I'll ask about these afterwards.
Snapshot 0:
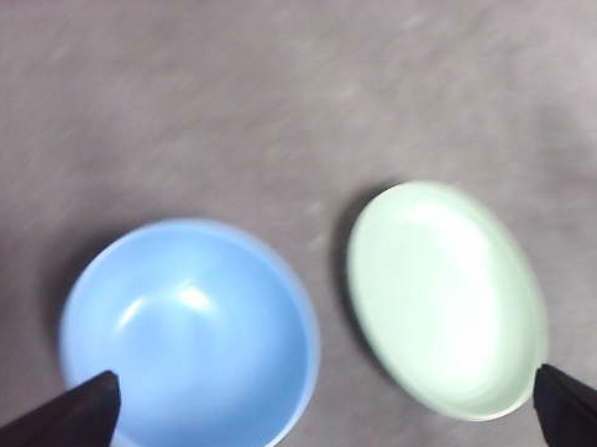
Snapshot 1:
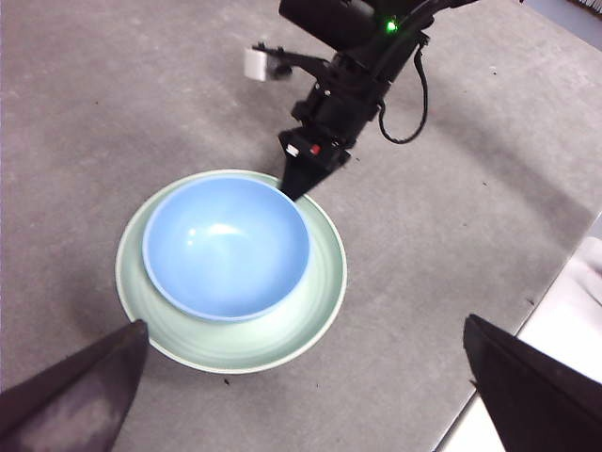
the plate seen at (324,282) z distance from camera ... 15.4 in
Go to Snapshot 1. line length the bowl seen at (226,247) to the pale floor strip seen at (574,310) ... 14.5 in
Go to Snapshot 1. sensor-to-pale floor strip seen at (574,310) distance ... 17.9 in
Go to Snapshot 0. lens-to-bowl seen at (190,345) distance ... 13.9 in
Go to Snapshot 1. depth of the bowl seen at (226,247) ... 16.5 in
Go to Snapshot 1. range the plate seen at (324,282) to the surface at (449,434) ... 6.4 in
